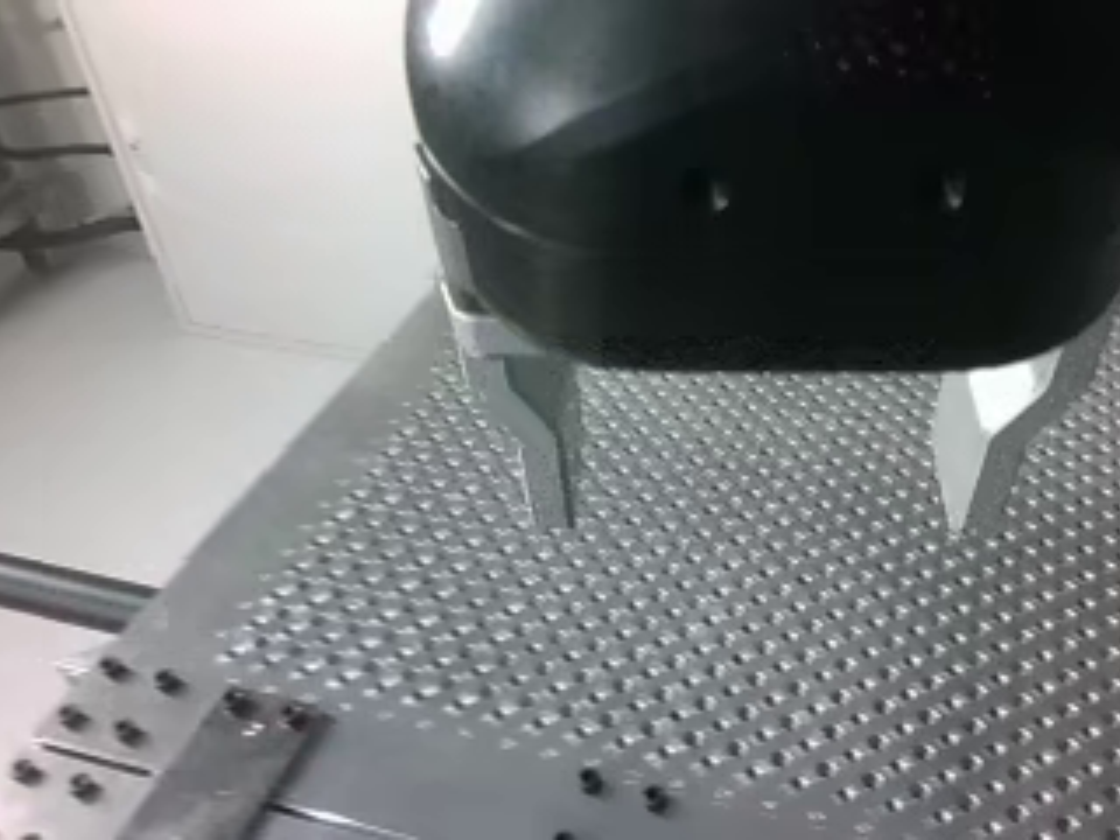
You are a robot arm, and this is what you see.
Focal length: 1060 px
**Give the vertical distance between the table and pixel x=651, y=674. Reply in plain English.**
Its height is 0 millimetres.

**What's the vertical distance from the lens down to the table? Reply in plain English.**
The camera is at 400 millimetres.

